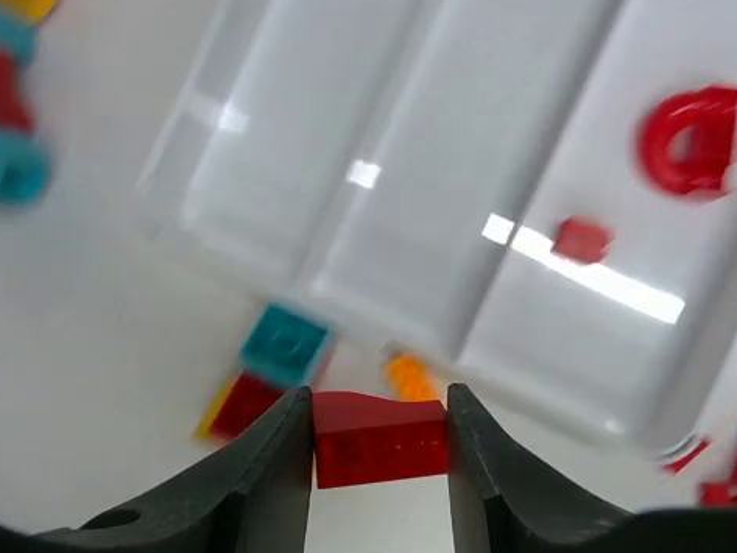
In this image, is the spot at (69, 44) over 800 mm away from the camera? no
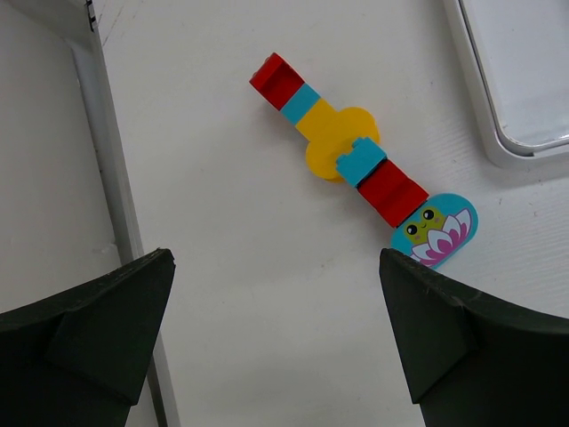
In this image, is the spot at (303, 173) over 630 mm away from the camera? no
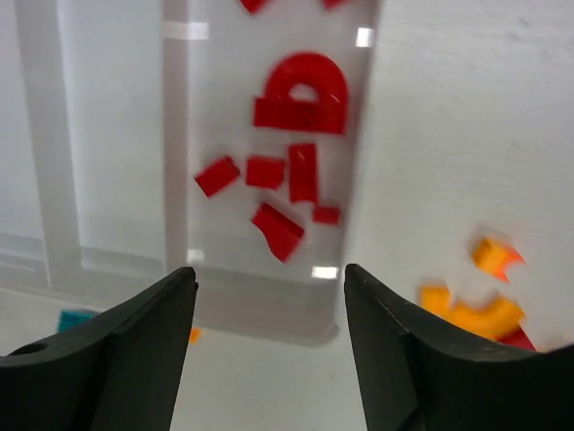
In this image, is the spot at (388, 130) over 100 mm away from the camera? yes
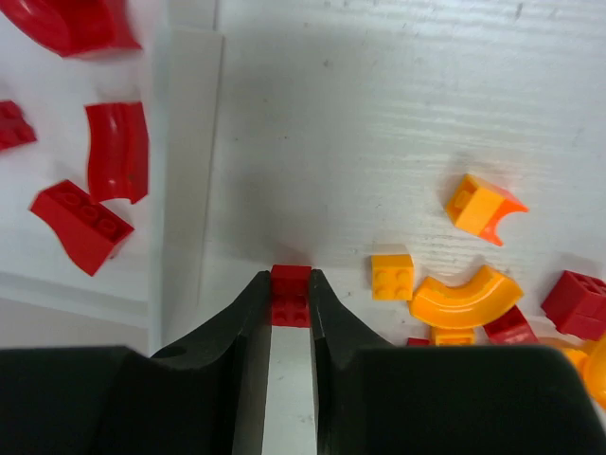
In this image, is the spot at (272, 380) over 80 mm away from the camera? yes
